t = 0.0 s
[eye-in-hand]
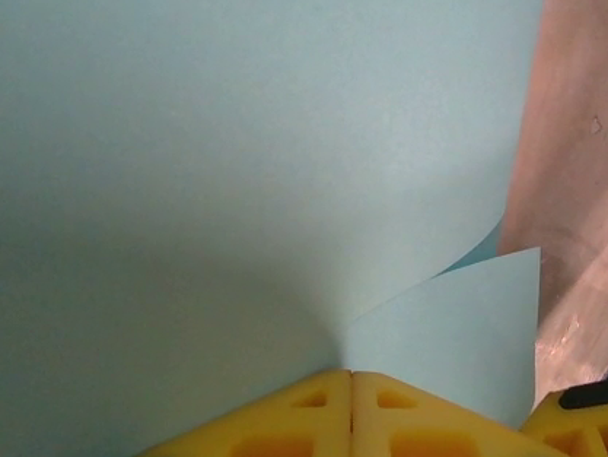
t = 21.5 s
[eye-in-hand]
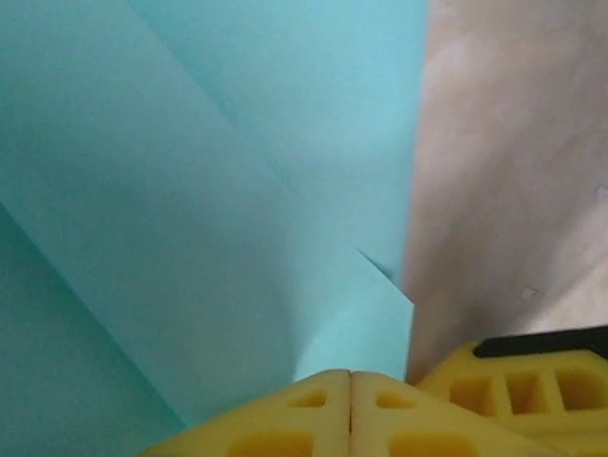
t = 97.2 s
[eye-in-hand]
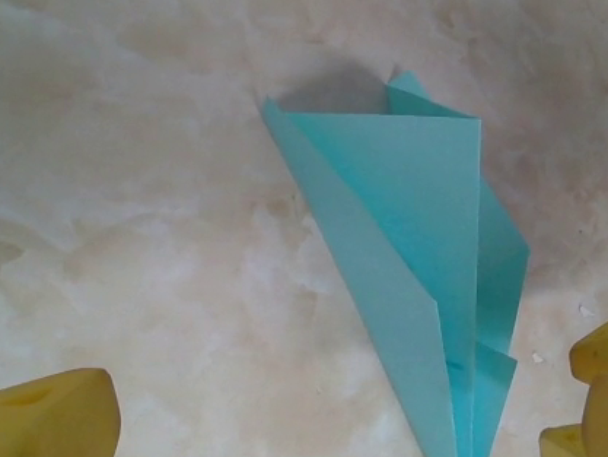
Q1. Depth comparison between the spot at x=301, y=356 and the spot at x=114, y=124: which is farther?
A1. the spot at x=301, y=356

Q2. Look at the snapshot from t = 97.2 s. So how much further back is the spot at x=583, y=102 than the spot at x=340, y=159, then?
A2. 13cm

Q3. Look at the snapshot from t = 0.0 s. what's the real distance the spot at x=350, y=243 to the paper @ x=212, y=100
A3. 3cm

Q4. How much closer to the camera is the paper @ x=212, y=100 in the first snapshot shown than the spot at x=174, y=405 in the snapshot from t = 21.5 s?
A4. 3cm

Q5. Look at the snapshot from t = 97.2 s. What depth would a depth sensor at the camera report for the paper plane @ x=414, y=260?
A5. 21cm

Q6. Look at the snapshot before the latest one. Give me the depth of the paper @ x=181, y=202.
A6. 8cm

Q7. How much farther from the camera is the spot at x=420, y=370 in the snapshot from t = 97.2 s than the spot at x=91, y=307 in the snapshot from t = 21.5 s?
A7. 15cm

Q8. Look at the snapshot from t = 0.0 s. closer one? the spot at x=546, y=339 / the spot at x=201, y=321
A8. the spot at x=201, y=321

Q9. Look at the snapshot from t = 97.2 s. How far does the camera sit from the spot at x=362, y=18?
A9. 26cm

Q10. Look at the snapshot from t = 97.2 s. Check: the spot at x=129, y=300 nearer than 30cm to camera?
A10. yes

